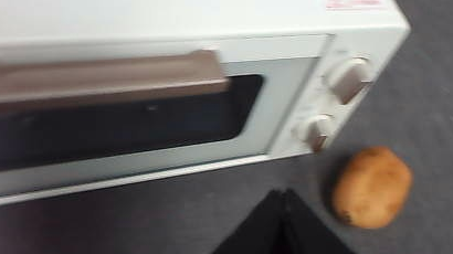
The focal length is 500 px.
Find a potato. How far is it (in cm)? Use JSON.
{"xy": [372, 187], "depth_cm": 46.0}
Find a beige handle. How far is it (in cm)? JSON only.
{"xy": [60, 84], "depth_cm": 26.9}
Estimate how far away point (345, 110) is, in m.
0.441
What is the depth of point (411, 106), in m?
0.622
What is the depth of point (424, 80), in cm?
65.8
